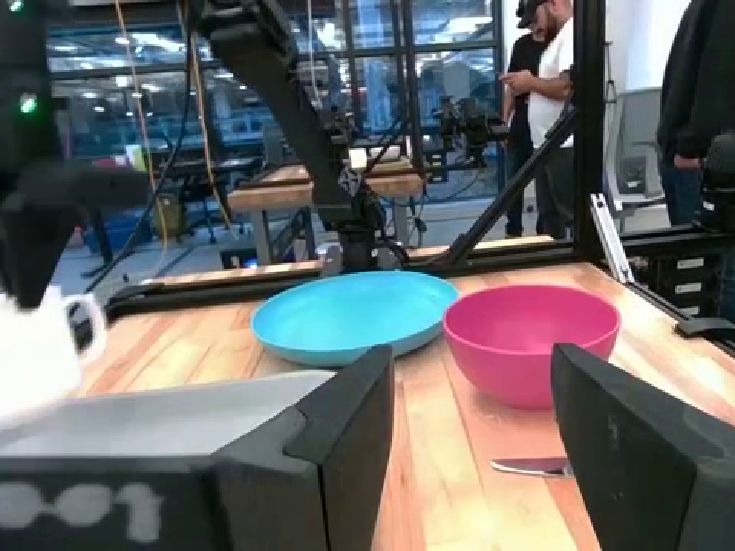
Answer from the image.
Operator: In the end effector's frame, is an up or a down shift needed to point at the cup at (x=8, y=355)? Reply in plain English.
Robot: In gripper coordinates, the vertical direction toward the cup at (x=8, y=355) is down.
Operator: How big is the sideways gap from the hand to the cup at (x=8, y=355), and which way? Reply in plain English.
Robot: The off-center distance of the cup at (x=8, y=355) from the gripper centerline is 314 mm left.
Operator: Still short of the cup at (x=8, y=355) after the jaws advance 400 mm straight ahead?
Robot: no
